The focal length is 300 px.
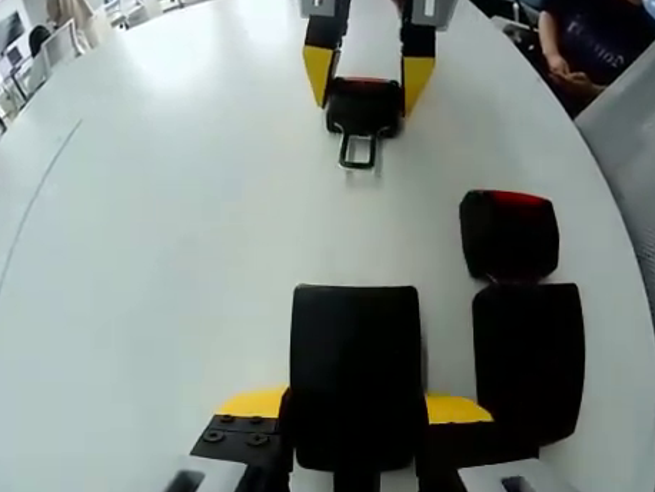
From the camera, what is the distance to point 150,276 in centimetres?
15.2

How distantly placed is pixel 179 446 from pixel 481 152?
249 mm

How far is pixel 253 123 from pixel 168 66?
20.5 centimetres

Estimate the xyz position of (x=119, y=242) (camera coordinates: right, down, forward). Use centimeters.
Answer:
(-13.6, -0.2, 16.4)

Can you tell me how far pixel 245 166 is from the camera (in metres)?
0.18

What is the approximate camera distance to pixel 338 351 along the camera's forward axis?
10.1 cm

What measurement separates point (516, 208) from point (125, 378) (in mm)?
222

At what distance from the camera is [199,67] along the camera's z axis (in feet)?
0.86

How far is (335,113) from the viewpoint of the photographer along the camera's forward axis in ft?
0.61

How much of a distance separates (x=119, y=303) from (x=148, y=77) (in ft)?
0.92

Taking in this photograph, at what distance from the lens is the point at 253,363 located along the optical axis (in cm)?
12.8

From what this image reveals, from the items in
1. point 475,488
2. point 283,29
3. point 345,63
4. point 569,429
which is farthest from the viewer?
point 283,29

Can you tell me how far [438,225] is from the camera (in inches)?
6.13

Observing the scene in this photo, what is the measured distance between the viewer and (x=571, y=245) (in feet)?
0.47

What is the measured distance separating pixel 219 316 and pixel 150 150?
0.502 feet

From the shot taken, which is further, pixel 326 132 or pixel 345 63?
pixel 345 63

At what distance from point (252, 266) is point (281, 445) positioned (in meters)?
0.10

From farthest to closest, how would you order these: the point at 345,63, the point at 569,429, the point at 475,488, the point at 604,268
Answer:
the point at 345,63 → the point at 604,268 → the point at 569,429 → the point at 475,488

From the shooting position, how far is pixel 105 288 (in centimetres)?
15.0

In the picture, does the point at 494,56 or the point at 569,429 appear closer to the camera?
the point at 569,429

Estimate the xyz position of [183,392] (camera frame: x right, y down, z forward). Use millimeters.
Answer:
(-71, 70, 122)

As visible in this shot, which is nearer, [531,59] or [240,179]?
[240,179]

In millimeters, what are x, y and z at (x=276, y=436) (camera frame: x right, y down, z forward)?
(-15, 54, 74)
